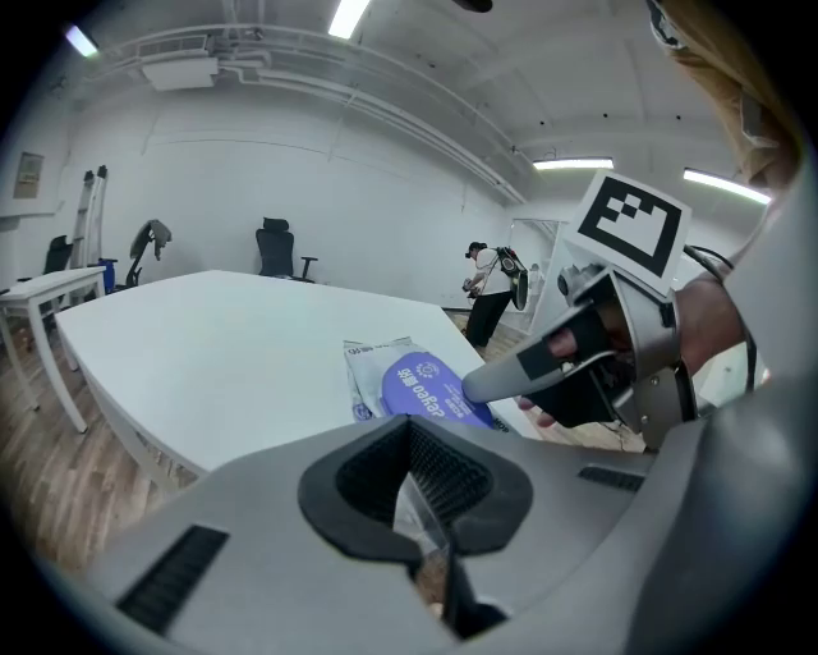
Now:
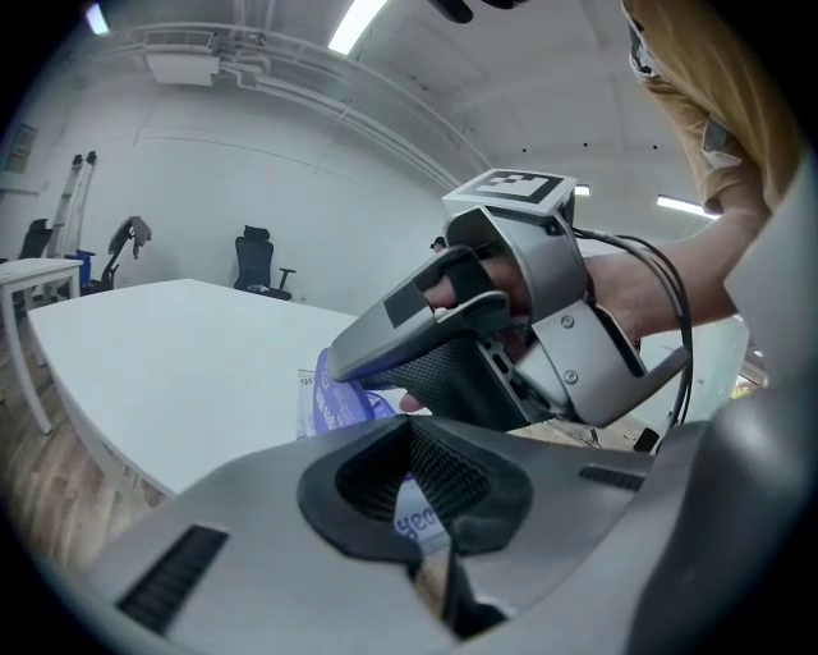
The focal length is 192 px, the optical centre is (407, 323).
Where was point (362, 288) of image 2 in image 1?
[384, 272]
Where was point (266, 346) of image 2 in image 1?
[303, 323]
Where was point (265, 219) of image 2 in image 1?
[282, 209]
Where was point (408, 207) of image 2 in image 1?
[426, 188]
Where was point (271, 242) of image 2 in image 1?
[291, 232]
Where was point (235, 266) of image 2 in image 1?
[258, 257]
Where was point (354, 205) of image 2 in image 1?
[371, 188]
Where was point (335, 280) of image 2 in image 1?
[357, 266]
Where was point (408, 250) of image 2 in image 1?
[428, 231]
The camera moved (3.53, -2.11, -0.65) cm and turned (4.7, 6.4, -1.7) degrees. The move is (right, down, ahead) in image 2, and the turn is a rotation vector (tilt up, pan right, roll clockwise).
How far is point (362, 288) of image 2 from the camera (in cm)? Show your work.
Match in image 1: (384, 272)
Lens distortion: small
Without the rotation = (384, 272) rotated by (-4.7, -6.4, 1.7) degrees = (364, 287)
Disparity in x = 364 - 362 = 2 px, too small to triangulate
Depth by eye ≈ 297.0 cm
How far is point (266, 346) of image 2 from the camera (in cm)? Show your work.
Match in image 1: (303, 323)
Lens distortion: too large to triangulate
Depth by eye ≈ 29.9 cm
